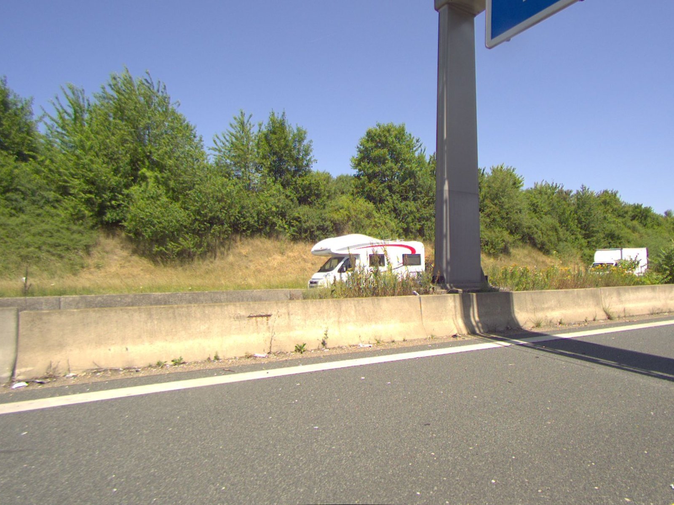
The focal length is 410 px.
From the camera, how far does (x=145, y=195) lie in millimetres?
28533

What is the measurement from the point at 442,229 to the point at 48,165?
28997mm

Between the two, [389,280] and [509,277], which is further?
[509,277]

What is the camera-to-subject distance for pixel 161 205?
1112 inches

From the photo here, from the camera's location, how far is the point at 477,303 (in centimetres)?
850

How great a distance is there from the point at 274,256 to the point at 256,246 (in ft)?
5.78

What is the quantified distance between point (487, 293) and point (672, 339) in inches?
133

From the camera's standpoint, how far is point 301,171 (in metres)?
38.8

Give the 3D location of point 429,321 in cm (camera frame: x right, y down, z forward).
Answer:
(175, 126, 778)

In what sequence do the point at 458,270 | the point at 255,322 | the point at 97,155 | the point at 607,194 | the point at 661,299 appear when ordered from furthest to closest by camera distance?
the point at 607,194, the point at 97,155, the point at 661,299, the point at 458,270, the point at 255,322

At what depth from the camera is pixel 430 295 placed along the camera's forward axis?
792cm

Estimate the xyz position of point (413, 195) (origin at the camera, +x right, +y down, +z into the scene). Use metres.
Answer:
(8.91, -6.28, 47.68)

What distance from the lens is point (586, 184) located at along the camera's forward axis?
56.1 m

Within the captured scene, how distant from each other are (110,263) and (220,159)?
521 inches

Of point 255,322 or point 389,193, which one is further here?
point 389,193

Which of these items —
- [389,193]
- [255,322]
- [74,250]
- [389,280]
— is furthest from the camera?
[389,193]

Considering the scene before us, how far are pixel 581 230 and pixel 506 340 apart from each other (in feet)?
196

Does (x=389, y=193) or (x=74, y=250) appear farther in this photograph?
(x=389, y=193)

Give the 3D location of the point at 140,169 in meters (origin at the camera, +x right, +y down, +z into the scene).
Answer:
(-14.24, -5.80, 30.70)

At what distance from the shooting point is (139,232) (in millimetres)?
30126

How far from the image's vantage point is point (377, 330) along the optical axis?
23.5ft

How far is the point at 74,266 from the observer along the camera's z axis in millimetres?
24597

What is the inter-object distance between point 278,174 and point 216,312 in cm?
3456
